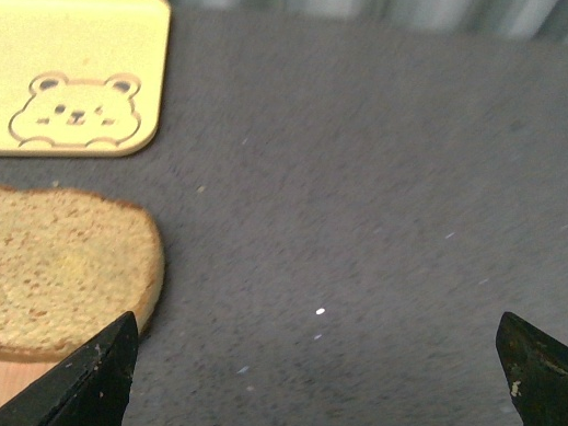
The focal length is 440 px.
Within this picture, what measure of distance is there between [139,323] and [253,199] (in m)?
0.130

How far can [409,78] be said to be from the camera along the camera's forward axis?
0.446 meters

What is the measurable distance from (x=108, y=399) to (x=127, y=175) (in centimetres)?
28.1

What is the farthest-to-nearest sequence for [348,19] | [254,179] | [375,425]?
[348,19]
[254,179]
[375,425]

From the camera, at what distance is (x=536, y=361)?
86mm

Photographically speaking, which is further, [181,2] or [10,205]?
[181,2]

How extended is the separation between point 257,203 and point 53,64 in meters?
0.244

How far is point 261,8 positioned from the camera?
20.63 inches

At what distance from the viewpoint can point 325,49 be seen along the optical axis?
1.510 feet

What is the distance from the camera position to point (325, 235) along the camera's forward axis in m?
0.324

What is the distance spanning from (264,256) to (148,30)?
0.285m

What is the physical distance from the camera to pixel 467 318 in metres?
0.296

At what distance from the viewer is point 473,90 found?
1.454 feet

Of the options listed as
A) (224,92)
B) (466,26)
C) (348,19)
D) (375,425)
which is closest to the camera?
(375,425)

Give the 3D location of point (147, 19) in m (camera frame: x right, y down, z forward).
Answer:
(-0.143, -0.203, 0.456)

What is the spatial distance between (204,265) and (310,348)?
0.300 ft

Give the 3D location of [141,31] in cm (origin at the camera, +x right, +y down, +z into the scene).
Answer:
(-14.5, -18.5, 44.3)

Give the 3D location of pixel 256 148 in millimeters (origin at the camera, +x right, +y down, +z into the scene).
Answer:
(-23, -54, 368)

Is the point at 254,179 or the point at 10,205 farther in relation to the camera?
the point at 254,179

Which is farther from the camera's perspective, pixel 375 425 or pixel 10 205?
pixel 10 205

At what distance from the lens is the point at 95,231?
0.901 feet

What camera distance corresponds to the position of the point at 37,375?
0.780 ft

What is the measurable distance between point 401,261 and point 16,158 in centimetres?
30.9
